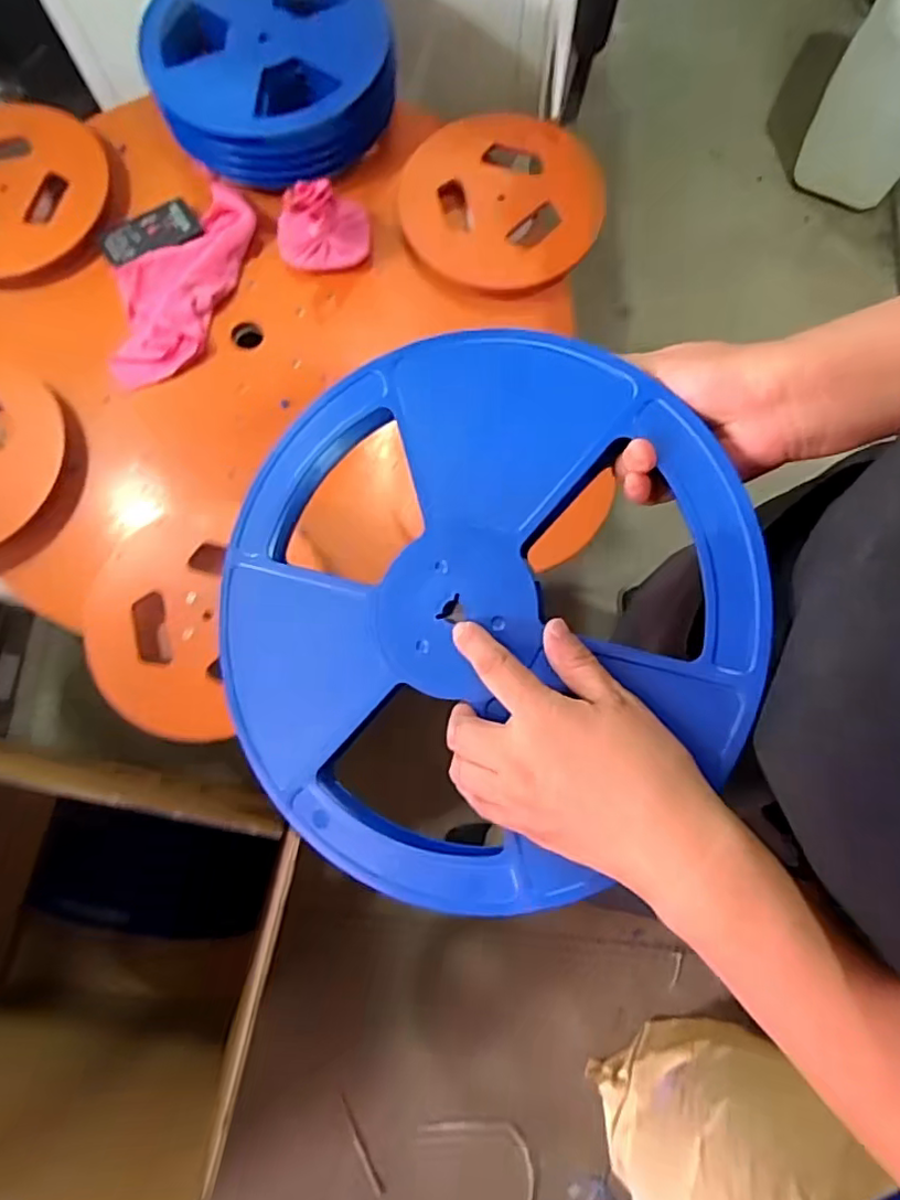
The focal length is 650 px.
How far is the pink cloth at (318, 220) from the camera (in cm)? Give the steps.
Opposite edges: (277, 226), (370, 226)
Actual size: about 12.1 cm
Apparent size = 370 - 277 = 93 px
Distance = focal length * actual size / apparent size = 650 * 12.1 / 93 = 84.6 cm
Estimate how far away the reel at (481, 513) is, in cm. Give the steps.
Opposite edges: (496, 330), (496, 918)
Actual size: about 34.2 cm
Apparent size = 918 - 330 = 588 px
Distance = focal length * actual size / apparent size = 650 * 34.2 / 588 = 37.8 cm
